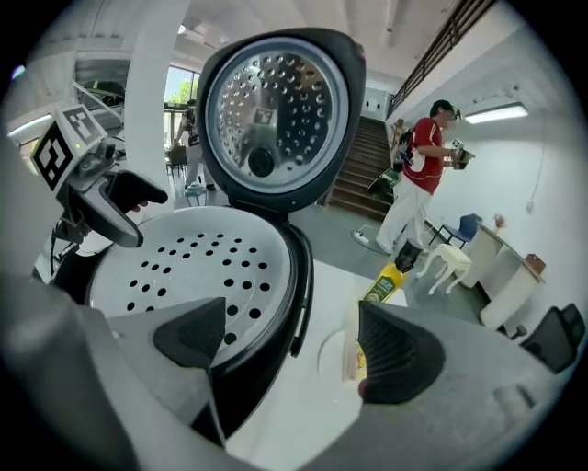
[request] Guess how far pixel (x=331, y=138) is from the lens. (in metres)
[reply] 0.147 metres.
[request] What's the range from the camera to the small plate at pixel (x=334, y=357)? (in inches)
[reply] 8.1 inches.
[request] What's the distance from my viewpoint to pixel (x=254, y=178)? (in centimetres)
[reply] 22.2 centimetres.
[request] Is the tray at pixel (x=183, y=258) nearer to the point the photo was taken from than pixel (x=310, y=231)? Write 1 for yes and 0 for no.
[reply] 1
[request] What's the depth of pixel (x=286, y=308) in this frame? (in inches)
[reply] 4.5 inches.
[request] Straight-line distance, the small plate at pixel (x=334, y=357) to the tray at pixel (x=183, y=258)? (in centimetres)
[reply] 30.5 centimetres.
